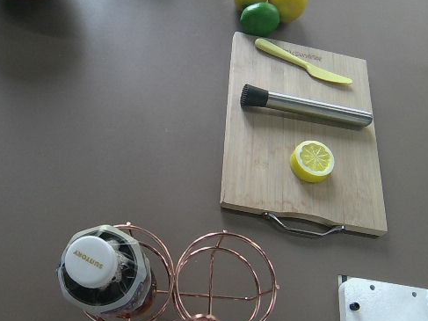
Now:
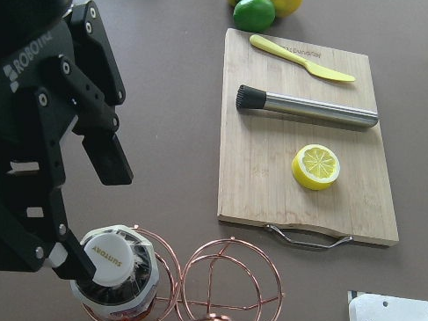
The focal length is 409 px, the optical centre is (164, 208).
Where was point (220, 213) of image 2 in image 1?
[222, 200]
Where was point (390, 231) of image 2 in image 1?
[379, 222]
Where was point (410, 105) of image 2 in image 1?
[405, 108]
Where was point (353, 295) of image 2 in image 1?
[343, 279]
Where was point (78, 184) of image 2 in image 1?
[94, 171]
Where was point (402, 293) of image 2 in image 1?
[389, 279]
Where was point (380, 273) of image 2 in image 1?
[368, 260]
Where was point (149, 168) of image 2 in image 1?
[159, 158]
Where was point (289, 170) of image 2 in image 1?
[287, 163]
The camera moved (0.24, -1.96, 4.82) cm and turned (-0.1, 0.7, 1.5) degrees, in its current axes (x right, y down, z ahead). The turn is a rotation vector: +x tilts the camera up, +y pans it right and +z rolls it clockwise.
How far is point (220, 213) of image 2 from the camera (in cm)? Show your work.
Same point in image 1: (222, 200)
Lens distortion: small
Without the rotation = (222, 200) rotated by (0.1, -0.7, -1.5) degrees = (217, 198)
Shift in y = 198 - 213 = -15 px
Pixels from centre = 198 - 208 = -10 px
Depth = (focal length * move down - pixels from centre * move ahead) / shift = (409 * (-1.96) - (-10) * 4.82) / (-15) = (-801.64 - (-48.2)) / (-15) = -753.44 / (-15) = 50.2 cm
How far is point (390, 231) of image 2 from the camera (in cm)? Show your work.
Same point in image 1: (379, 222)
Lens distortion: small
Without the rotation = (379, 222) rotated by (0.1, -0.7, -1.5) degrees = (373, 216)
Shift in x = 373 - 390 = -17 px
Pixels from centre = 373 - 164 = 209 px
Depth = (focal length * move right - pixels from centre * move ahead) / shift = (409 * 0.24 - 209 * 4.82) / (-17) = (98.16 - 1007.38) / (-17) = -909.22 / (-17) = 53.5 cm
